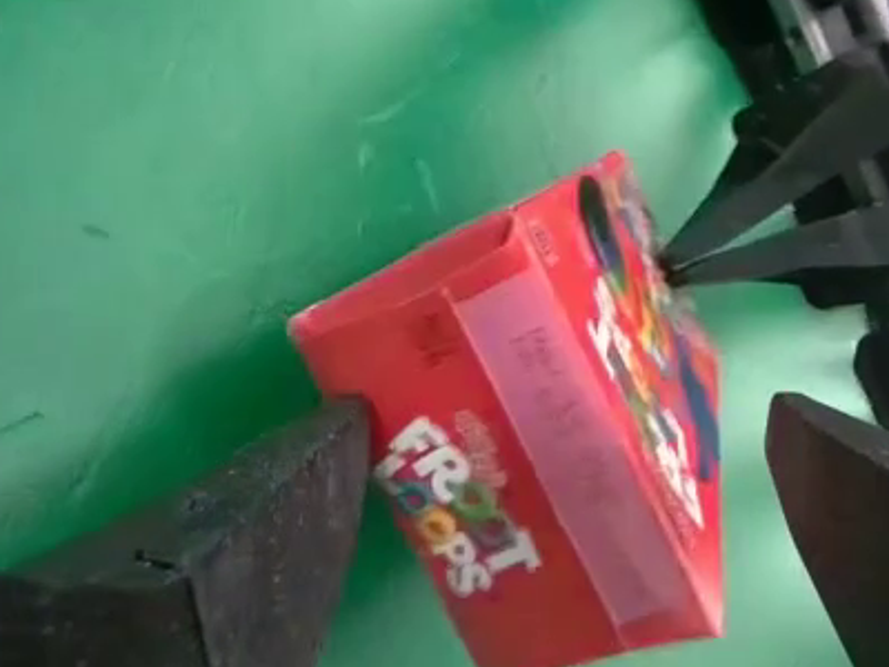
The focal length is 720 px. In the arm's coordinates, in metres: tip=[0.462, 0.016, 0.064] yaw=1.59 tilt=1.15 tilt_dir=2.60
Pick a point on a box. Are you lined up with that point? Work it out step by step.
Box: pixel (523, 350)
Spot straight below the gripper: (572, 423)
Offset right in the image ≈ -0.013 m
Offset up in the image ≈ 0.007 m
Image right, in the arm's axes = (cos(yaw), sin(yaw)) = (cos(1.59), sin(1.59)) = (-0.019, 1.000)
Image up, in the arm's axes = (-sin(yaw), cos(yaw)) = (-1.000, -0.019)
Move = offset right × image right + offset up × image up = -0.013 × (-0.019, 1.000) + 0.007 × (-1.000, -0.019) = (-0.007, -0.013) m
New position = tip + move = (0.462, 0.016) + (-0.007, -0.013) = (0.455, 0.003) m
Distance to move = √((-0.007)² + (-0.013)²) = 0.015 m
Lined up (within 0.02 m)? 0.015 < 0.02, so yes
